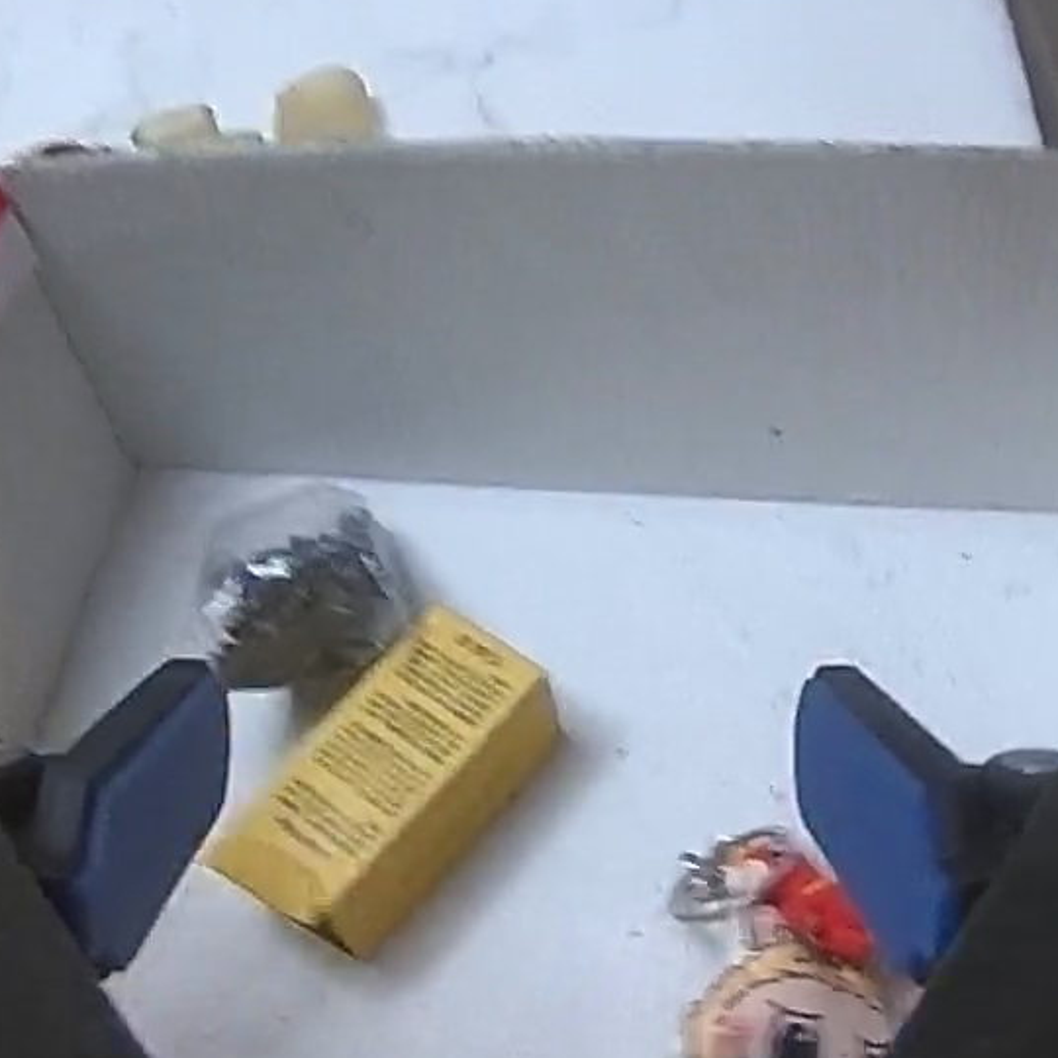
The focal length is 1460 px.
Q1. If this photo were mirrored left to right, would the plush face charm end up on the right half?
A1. no

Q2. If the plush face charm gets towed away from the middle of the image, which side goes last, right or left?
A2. left

